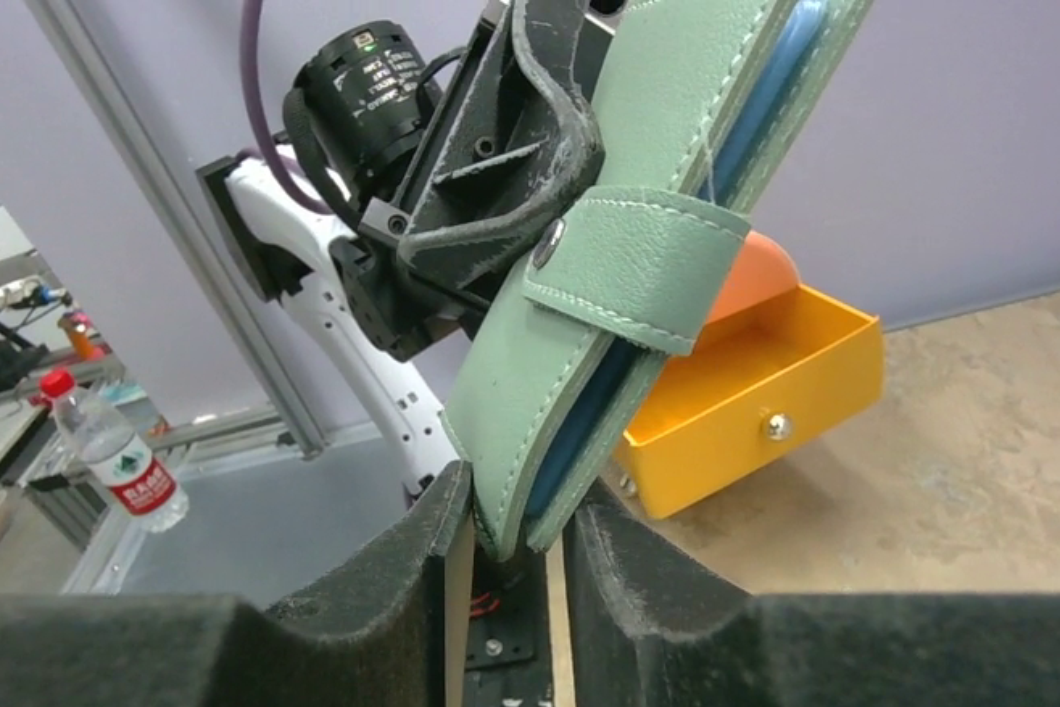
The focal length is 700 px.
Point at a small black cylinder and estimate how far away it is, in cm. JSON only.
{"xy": [358, 81], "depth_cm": 27.2}
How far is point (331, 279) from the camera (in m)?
0.453
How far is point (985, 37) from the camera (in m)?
0.660
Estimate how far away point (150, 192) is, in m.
0.702
